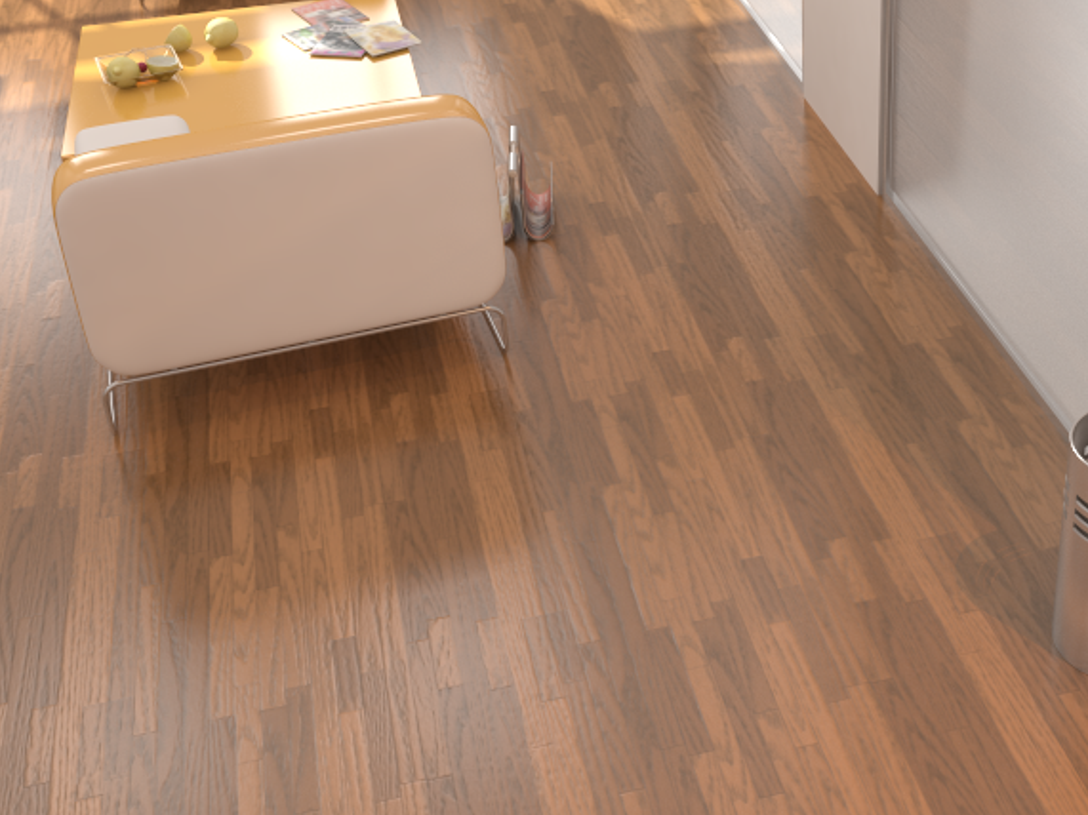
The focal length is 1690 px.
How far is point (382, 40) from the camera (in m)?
5.329
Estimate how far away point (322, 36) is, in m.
5.392
